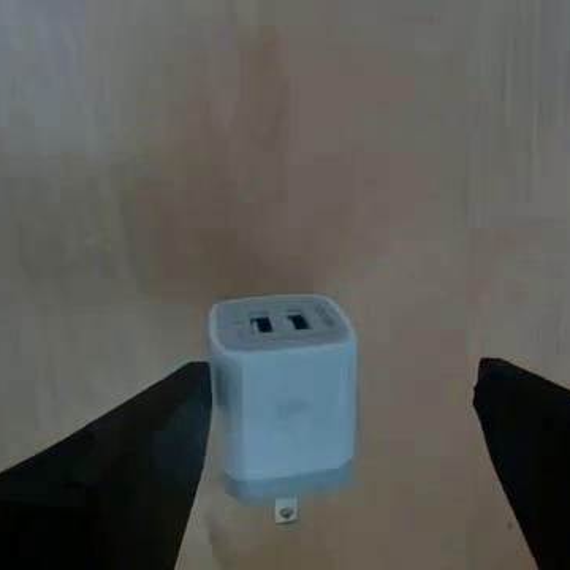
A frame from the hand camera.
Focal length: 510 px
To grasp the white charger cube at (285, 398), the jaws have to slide left.
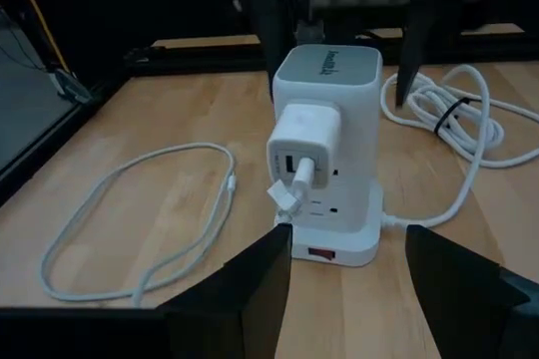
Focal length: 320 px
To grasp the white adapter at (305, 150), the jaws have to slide left.
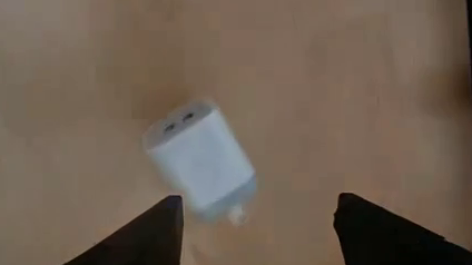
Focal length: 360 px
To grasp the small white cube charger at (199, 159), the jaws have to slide left.
